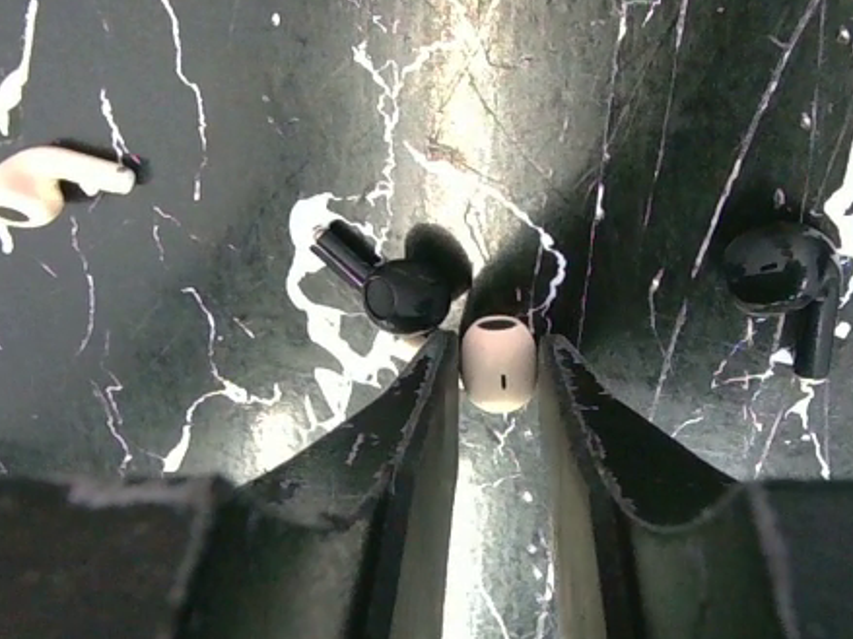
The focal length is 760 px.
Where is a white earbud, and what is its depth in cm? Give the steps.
Pixel: (20, 193)
Endpoints: (40, 146), (63, 206)
Size in pixels = sqrt((63 - 40)^2 + (206 - 146)^2) = 64 px
Actual size: about 1.4 cm
Depth = focal length * actual size / size in pixels = 760 * 1.4 / 64 = 16.6 cm
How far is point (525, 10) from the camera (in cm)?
12.8
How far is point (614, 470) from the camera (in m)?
0.081
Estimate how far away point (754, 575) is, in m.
0.035
